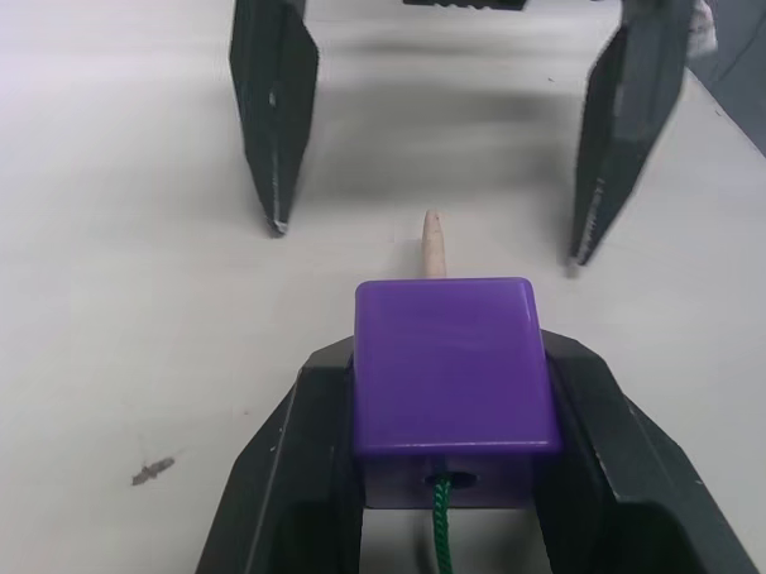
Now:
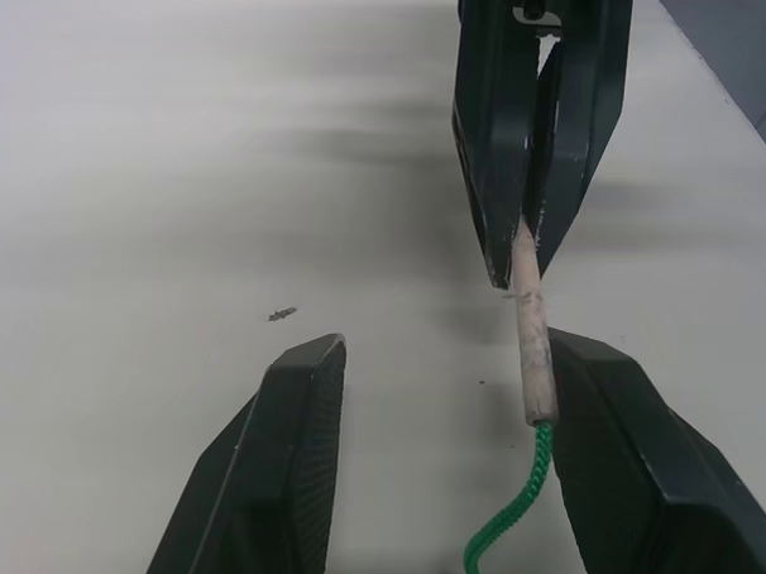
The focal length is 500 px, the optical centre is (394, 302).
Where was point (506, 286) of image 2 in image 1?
moved
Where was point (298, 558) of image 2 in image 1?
on the gripper
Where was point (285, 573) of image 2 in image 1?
on the gripper
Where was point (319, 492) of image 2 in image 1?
on the gripper
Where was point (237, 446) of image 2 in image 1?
on the gripper
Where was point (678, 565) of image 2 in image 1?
on the gripper
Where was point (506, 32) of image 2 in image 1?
out of view
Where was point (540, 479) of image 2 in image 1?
on the gripper
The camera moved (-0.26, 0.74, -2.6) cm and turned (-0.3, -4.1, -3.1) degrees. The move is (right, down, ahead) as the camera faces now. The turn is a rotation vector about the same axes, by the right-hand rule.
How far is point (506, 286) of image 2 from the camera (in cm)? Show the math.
Match in image 1: it moved, so can't triangulate
Depth ≈ 10.4 cm
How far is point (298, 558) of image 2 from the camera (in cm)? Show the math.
Match in image 1: it moves with the camera, so can't triangulate
Depth ≈ 6.3 cm
